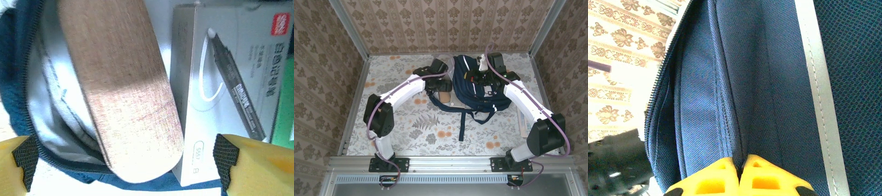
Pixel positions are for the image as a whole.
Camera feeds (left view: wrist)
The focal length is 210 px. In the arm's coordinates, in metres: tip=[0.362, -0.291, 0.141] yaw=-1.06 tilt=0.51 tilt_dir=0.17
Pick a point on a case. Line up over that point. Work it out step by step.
Case: at (120, 72)
Going straight down, the gripper lands at: (113, 123)
Offset right in the picture ≈ 0.004 m
Offset up in the picture ≈ 0.032 m
Picture right, in the arm's axes = (cos(yaw), sin(yaw)) = (cos(-1.06), sin(-1.06)) = (0.489, -0.872)
Picture up, in the arm's axes = (-sin(yaw), cos(yaw)) = (0.872, 0.489)
Move = offset right × picture right + offset up × picture up = 0.004 × (0.489, -0.872) + 0.032 × (0.872, 0.489) = (0.030, 0.012) m
New position = tip + move = (0.362, -0.291) + (0.030, 0.012) = (0.392, -0.279) m
Length of the move = √(0.030² + 0.012²) = 0.032 m
Lined up before moving (within 0.02 m)? 0.032 ≥ 0.02, so no
